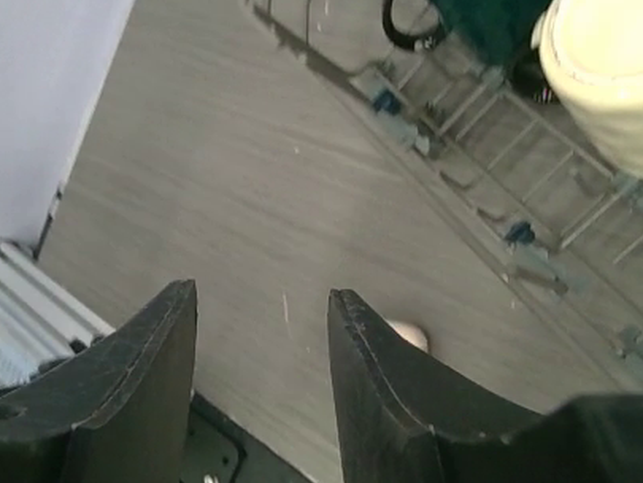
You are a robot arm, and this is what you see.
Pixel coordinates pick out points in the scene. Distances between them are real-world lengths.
direct distance the spot at x=472, y=401–the spot at x=156, y=285:
20 inches
direct distance the spot at x=13, y=240–the spot at x=172, y=212:
10 inches
direct distance the spot at x=215, y=213–the spot at x=573, y=274:
11 inches
the spot at x=156, y=285 camera range:
22 inches
deeper object, the spot at x=215, y=213 vs the spot at x=573, y=274:
the spot at x=215, y=213
depth to the spot at x=13, y=240:
27 inches
depth to the spot at x=472, y=401:
3 inches
